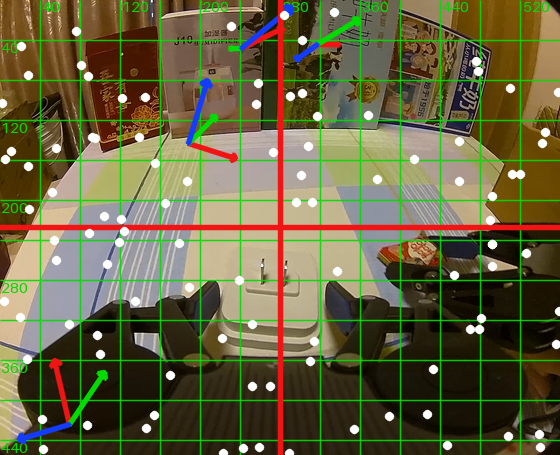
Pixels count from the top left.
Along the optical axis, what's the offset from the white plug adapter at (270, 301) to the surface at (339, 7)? Relative to the camera, the surface at (339, 7) is deeper than the white plug adapter at (270, 301) by 11.1 centimetres.
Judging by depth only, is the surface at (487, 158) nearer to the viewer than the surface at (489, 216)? No.
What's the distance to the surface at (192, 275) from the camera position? From the lens, the surface at (192, 275) is about 18.5 centimetres away.
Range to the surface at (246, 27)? The surface at (246, 27) is at a depth of 25.9 centimetres.
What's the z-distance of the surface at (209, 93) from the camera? The surface at (209, 93) lies at roughly 31.2 centimetres from the camera.
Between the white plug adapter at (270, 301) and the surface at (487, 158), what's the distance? In the real scene, the white plug adapter at (270, 301) and the surface at (487, 158) are separated by 52.1 centimetres, point to point.
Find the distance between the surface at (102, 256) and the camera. The estimated depth of the surface at (102, 256) from the camera is 19.0 centimetres.
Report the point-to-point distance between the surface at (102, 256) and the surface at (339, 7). A straight line from the surface at (102, 256) to the surface at (339, 7) would be 39.5 centimetres long.
